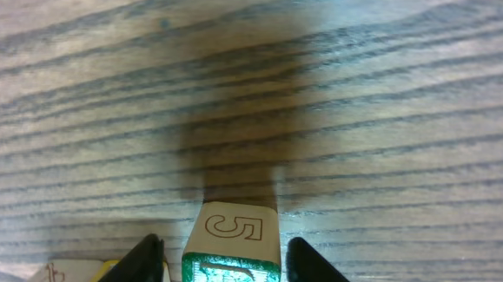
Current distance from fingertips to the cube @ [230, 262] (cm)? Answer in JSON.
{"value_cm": 1.0}
